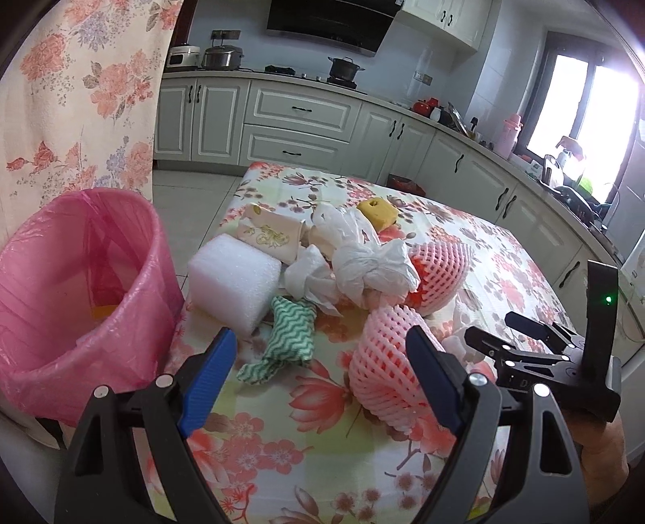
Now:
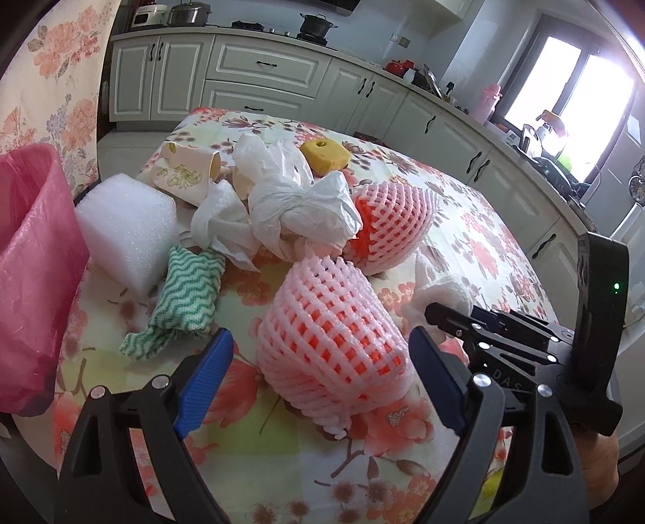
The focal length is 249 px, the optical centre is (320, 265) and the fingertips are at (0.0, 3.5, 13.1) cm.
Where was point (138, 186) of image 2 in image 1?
[247, 248]
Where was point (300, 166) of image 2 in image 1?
[369, 231]
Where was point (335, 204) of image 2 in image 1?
[402, 268]
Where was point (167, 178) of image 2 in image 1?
[256, 237]
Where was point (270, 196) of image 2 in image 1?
[353, 260]
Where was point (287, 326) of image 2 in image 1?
[378, 354]
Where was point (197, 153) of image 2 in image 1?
[281, 217]
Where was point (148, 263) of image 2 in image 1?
[258, 310]
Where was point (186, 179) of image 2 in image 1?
[274, 240]
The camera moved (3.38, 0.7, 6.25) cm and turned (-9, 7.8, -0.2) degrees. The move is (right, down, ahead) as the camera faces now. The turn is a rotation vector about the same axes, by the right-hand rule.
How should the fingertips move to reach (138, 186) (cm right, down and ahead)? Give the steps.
In image 1: (247, 248)
Lens distortion: too large to triangulate
Estimated depth ≈ 13.3 cm
Right of the camera ≈ -12.7 cm
Down from the camera ≈ -5.6 cm
Offset = (right, down, depth) − fingertips = (-12.7, -5.6, 13.3) − (0.0, 3.5, 13.1) = (-12.7, -9.1, 0.2) cm
Between the fingers? no
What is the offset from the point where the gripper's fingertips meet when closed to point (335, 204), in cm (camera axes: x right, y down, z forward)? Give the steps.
In image 1: (402, 268)
Lens distortion: too large to triangulate
Estimated depth ≈ 15.4 cm
Right of the camera = (x − centre x) × depth ÷ focal length = (335 − 320) × 15.4 ÷ 249 = 0.9 cm
Down from the camera = (y − centre y) × depth ÷ focal length = (204 − 265) × 15.4 ÷ 249 = -3.8 cm
Offset = (right, down, depth) − fingertips = (0.9, -3.8, 15.4) − (0.0, 3.5, 13.1) = (0.9, -7.3, 2.3) cm
Between the fingers? no
